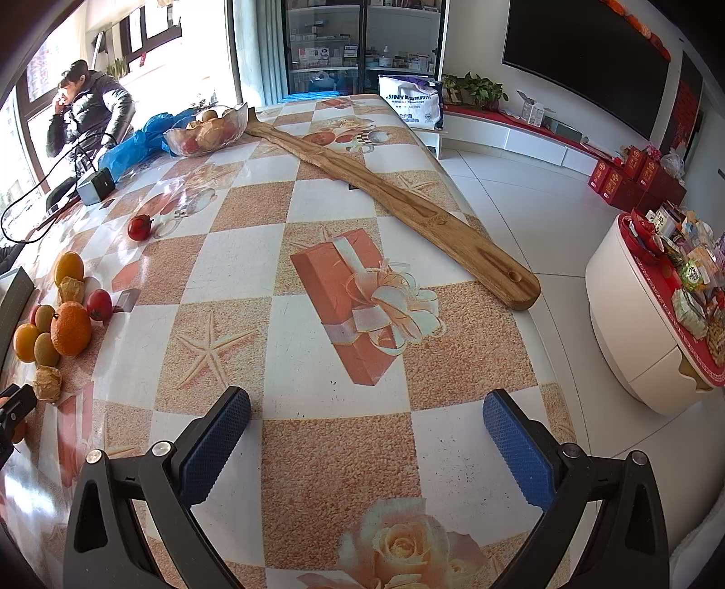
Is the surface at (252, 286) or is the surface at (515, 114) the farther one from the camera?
It's the surface at (515, 114).
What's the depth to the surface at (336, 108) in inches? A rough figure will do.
Its depth is about 15 inches.
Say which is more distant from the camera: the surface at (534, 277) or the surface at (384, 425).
The surface at (534, 277) is the farther one.
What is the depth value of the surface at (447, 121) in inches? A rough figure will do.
Somewhere near 56 inches.
